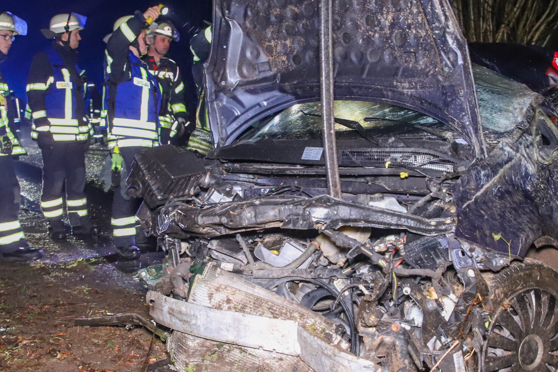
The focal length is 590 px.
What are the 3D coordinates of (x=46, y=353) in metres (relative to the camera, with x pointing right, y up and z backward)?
(-1.59, -1.15, -4.09)

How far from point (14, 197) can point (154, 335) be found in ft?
11.0

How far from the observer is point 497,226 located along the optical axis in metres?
2.92

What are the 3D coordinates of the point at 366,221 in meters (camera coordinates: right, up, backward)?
(0.41, -0.17, -2.77)

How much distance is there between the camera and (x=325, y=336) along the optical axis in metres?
2.78

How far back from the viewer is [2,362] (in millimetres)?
3945

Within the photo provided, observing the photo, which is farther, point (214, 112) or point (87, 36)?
point (87, 36)

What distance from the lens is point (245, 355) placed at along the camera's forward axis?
3.13m

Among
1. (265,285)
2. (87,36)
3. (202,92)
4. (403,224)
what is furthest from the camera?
(87,36)

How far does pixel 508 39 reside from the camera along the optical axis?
10929mm

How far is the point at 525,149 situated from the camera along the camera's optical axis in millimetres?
3334

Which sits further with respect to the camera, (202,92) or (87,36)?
(87,36)

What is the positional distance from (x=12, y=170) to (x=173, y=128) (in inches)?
70.7

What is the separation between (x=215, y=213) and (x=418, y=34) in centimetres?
150

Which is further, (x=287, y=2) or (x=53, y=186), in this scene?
(x=53, y=186)

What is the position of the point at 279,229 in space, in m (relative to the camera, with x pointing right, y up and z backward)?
(0.01, -0.25, -3.44)

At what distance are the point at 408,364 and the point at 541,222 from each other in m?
1.12

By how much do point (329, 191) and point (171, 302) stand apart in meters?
1.08

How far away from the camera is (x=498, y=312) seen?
111 inches

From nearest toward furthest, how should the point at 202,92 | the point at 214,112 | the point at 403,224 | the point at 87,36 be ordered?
the point at 403,224
the point at 214,112
the point at 202,92
the point at 87,36

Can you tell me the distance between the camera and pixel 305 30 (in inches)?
146

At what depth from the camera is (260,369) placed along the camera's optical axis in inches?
120

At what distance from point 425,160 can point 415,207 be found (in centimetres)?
31
